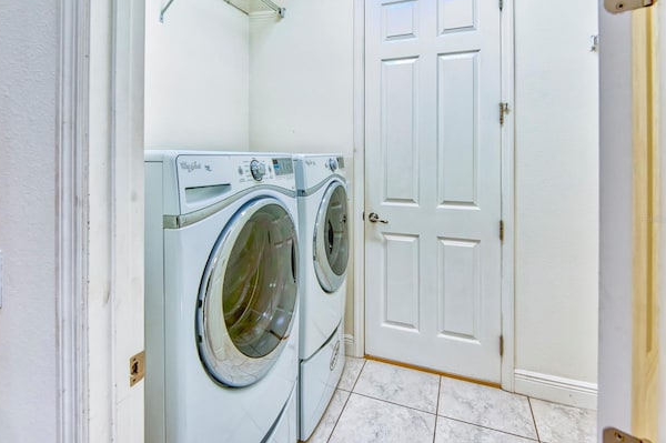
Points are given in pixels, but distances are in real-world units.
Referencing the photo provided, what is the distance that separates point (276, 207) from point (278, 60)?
1.52 m

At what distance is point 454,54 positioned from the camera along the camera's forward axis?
208 cm

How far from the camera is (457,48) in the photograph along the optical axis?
207cm

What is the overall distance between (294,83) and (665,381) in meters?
2.28

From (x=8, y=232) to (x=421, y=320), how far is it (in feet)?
6.58

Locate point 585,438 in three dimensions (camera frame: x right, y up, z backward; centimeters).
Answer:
(110, -94, -170)

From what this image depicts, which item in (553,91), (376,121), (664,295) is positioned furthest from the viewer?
(376,121)

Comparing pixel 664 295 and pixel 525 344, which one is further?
pixel 525 344

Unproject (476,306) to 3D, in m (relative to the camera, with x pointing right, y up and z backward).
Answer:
(0.79, -0.47, -2.13)

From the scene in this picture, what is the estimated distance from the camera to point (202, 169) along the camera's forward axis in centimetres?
100

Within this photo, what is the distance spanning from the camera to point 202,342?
0.97 m

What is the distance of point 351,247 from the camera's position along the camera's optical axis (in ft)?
7.70

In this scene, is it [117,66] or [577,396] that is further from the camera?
[577,396]

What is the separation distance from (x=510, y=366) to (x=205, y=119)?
83.7 inches

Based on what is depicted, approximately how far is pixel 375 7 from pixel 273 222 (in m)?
1.59

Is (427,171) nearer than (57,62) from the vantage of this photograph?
No

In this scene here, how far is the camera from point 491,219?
207cm

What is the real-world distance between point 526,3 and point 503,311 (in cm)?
156

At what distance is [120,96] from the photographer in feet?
1.91

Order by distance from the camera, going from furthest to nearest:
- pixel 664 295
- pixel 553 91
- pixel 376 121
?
pixel 376 121 → pixel 553 91 → pixel 664 295

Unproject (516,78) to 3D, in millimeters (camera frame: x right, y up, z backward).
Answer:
(931, 726, -1960)

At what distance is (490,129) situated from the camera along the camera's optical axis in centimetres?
204

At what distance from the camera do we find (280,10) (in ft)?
7.78
